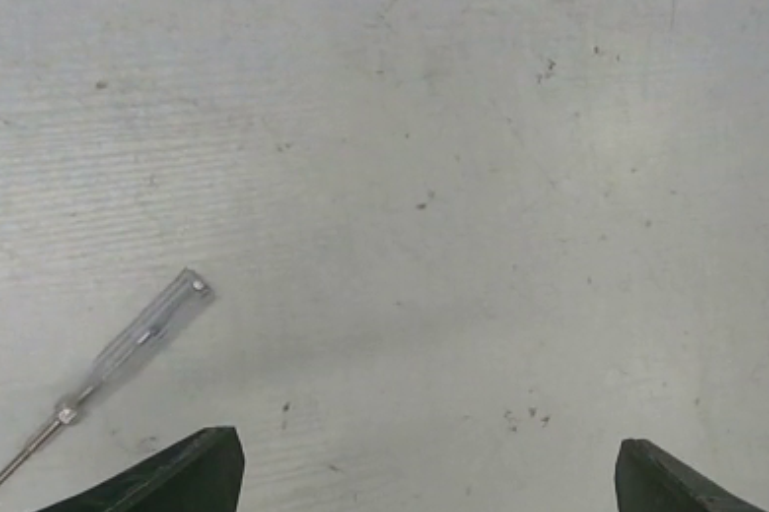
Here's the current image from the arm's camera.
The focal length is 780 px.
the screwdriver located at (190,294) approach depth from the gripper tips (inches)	4.6
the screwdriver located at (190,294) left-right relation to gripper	left
